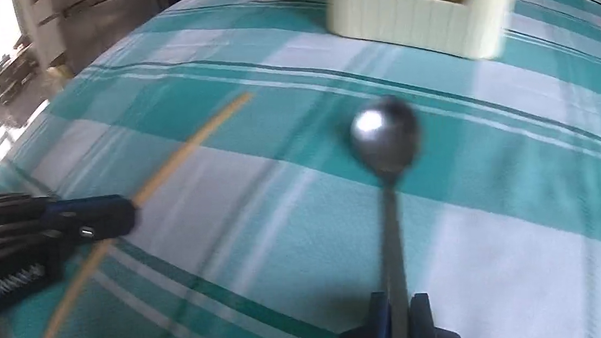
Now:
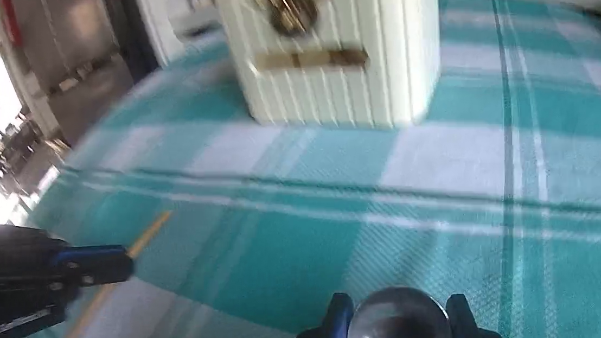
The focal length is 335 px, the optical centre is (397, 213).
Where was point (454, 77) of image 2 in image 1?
[515, 36]
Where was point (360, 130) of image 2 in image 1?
[443, 55]
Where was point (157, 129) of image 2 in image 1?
[219, 33]
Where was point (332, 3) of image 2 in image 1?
out of view
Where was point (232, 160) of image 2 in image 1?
[319, 60]
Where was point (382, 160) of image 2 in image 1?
[469, 80]
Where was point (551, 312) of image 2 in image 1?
out of view
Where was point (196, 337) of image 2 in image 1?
[302, 195]
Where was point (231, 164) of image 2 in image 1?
[319, 62]
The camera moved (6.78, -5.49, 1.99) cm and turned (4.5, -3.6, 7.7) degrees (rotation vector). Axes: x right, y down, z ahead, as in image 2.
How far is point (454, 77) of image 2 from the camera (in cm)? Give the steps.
In image 1: (515, 36)
Lens distortion: too large to triangulate
Estimated depth: about 29.5 cm
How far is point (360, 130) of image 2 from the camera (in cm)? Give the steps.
In image 1: (443, 55)
Lens distortion: too large to triangulate
Estimated depth: about 24.6 cm
